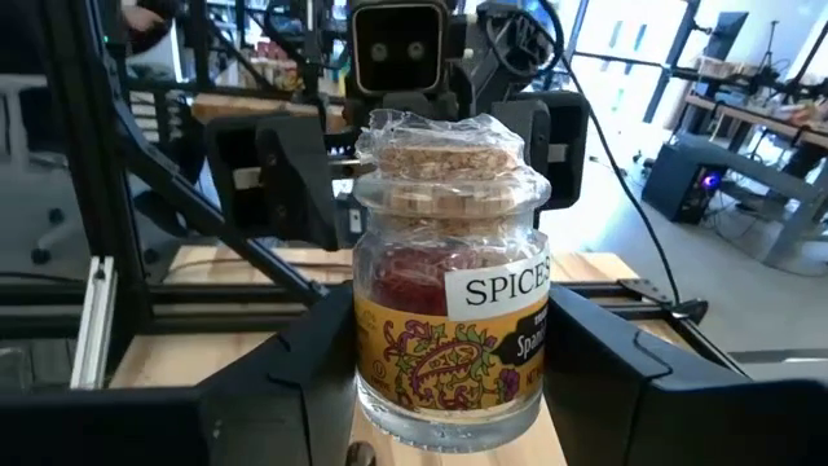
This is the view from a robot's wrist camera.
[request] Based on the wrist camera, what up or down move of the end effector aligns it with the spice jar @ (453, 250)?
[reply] up by 2.7 centimeters
